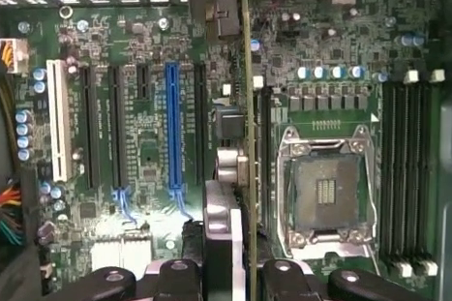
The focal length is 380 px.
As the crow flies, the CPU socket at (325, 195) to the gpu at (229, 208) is nineteen centimetres.
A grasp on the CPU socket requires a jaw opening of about seven centimetres.
